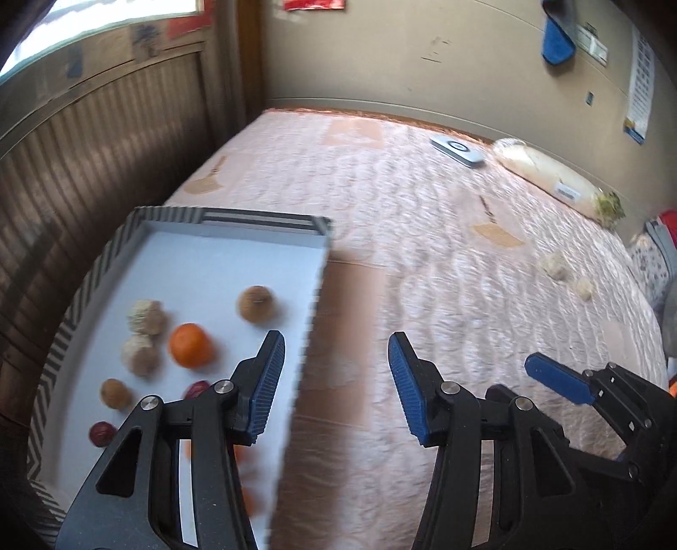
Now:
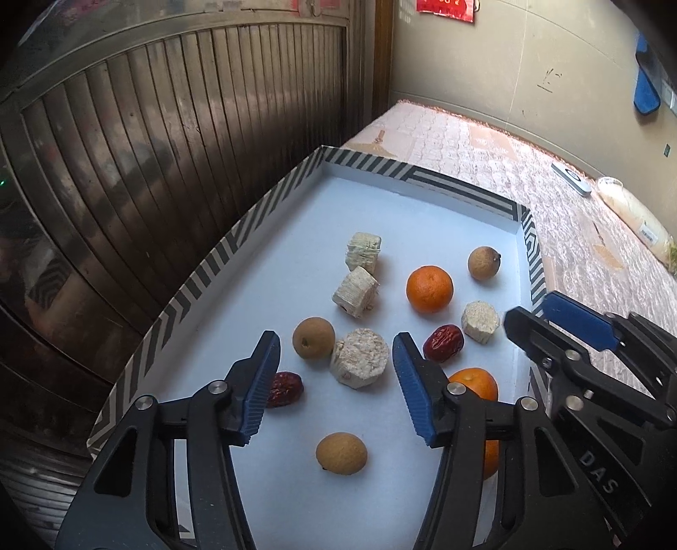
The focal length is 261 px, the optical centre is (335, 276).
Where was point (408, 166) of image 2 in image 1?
[199, 210]
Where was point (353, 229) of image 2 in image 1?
[155, 288]
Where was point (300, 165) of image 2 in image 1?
[115, 236]
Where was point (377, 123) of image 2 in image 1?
[224, 148]
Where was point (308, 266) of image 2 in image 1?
[121, 332]
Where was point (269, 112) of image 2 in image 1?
[120, 168]
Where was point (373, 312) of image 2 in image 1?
[158, 369]
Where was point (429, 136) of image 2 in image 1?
[274, 148]
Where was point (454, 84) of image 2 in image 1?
[330, 77]
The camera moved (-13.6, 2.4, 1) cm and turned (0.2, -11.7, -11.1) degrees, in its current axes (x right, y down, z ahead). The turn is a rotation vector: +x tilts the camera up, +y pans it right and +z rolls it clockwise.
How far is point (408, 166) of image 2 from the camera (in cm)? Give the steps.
In image 1: (199, 210)
Lens distortion: too large to triangulate
Depth by eye ≈ 22.5 cm
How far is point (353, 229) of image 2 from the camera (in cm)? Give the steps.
In image 1: (155, 288)
Lens distortion: too large to triangulate
Depth by eye ≈ 21.7 cm
